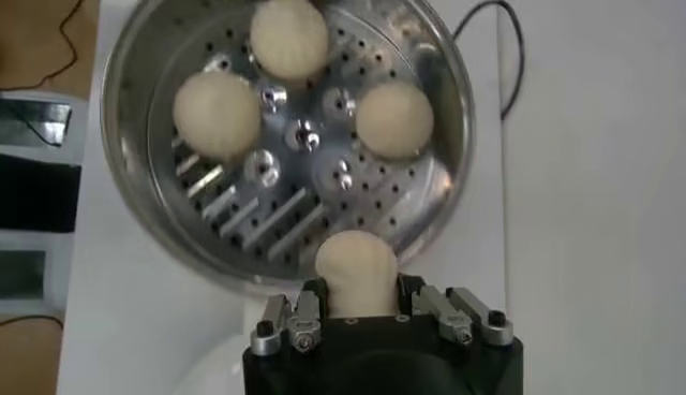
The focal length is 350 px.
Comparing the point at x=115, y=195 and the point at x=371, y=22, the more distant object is the point at x=115, y=195.
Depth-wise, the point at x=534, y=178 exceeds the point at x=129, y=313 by 13 cm.
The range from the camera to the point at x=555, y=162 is 57 cm.
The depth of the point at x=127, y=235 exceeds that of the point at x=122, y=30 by 19 cm.
